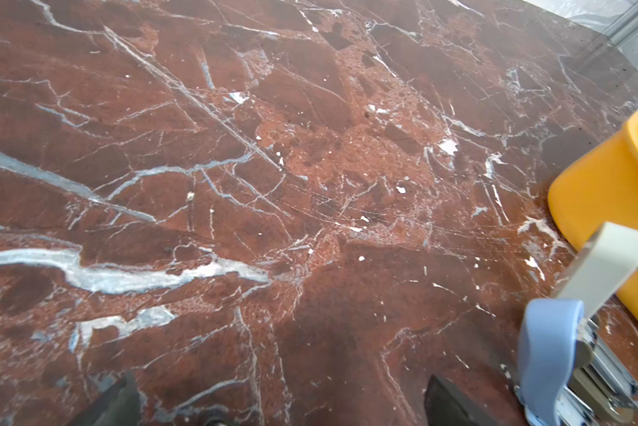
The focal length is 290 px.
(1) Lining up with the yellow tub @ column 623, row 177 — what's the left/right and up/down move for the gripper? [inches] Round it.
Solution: 9 inches to the right; 1 inch up
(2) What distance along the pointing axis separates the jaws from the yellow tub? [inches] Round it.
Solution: 5 inches
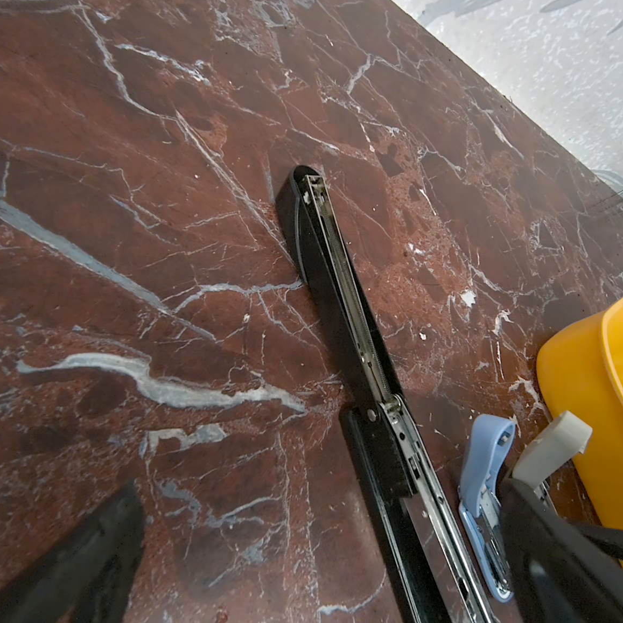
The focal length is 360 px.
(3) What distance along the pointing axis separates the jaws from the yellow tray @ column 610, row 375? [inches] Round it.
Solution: 6 inches
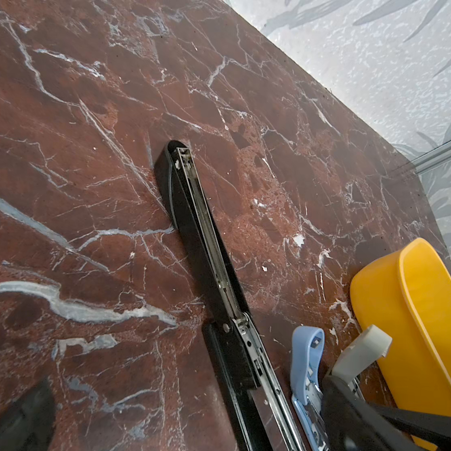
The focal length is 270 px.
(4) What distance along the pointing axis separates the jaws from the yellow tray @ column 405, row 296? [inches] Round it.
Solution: 6 inches
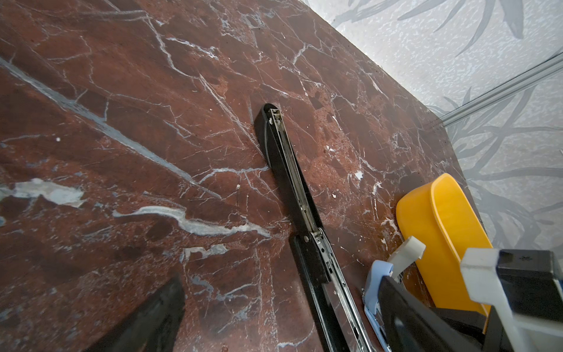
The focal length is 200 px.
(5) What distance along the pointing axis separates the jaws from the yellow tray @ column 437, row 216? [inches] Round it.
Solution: 6 inches
